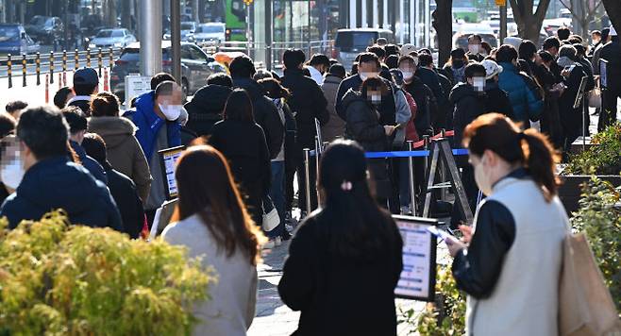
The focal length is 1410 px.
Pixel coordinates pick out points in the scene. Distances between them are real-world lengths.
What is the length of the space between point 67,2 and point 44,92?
3848 cm

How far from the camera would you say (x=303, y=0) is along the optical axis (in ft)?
187

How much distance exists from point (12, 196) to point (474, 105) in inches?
310

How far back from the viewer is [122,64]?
1388 inches

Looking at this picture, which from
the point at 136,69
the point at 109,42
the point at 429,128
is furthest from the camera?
the point at 109,42

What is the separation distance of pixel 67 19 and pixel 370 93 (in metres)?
63.8

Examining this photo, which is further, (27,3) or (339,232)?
(27,3)

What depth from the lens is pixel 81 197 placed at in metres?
5.76

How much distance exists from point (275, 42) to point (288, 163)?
3856 cm

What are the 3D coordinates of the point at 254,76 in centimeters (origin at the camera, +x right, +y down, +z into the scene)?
(-57, -93, 1435)

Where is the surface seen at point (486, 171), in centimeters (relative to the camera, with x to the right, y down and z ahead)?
(68, 1, 542)

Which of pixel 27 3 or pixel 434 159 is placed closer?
pixel 434 159

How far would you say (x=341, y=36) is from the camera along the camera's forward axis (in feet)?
165

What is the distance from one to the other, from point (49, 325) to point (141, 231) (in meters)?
3.92

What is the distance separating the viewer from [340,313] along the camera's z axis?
539 centimetres

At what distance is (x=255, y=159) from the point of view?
11234 mm

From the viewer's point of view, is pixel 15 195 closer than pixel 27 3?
Yes

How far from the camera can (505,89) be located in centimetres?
1538

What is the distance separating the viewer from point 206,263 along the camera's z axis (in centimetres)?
550

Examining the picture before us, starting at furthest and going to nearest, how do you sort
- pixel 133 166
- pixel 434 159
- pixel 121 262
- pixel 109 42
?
pixel 109 42 → pixel 434 159 → pixel 133 166 → pixel 121 262

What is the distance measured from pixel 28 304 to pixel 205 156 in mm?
1174

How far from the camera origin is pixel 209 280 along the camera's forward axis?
5.12 metres

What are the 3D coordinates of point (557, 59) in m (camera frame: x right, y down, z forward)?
(3.80, -1.66, 21.66)
